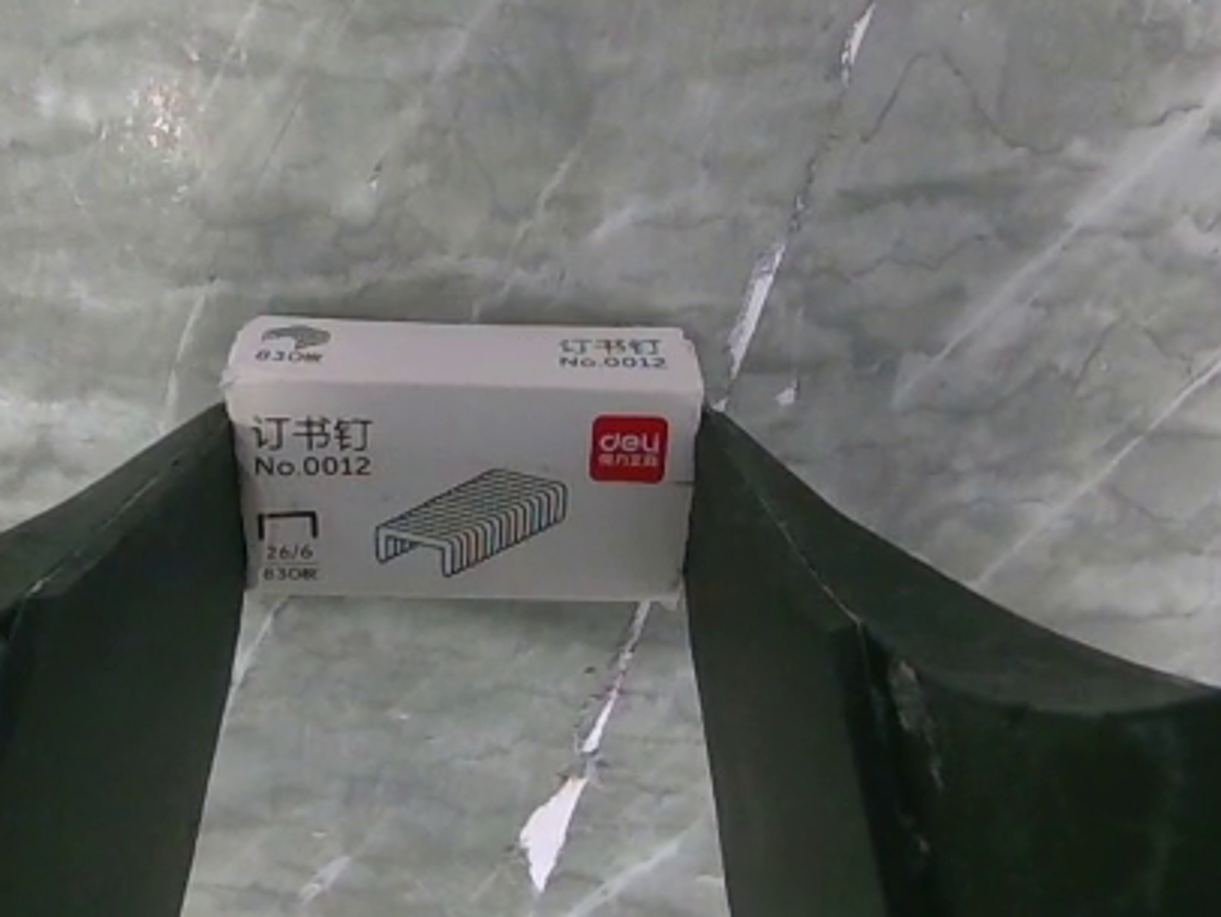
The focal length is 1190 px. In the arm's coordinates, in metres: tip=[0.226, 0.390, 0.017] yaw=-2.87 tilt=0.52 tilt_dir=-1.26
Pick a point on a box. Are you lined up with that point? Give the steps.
Box: at (419, 458)
Where the gripper would land: (463, 431)
Error right in the picture ≈ -0.004 m
Error up in the picture ≈ 0.004 m
Picture right, in the arm's axes = (cos(yaw), sin(yaw)) = (cos(-2.87), sin(-2.87)) = (-0.963, -0.268)
Picture up, in the arm's axes = (-sin(yaw), cos(yaw)) = (0.268, -0.963)
Move = error right × picture right + error up × picture up = -0.004 × (-0.963, -0.268) + 0.004 × (0.268, -0.963) = (0.005, -0.003) m
New position = tip + move = (0.226, 0.390) + (0.005, -0.003) = (0.231, 0.387) m
Length of the move = √(0.005² + (-0.003)²) = 0.006 m
Lined up (within 0.02 m)? 0.006 < 0.02, so yes
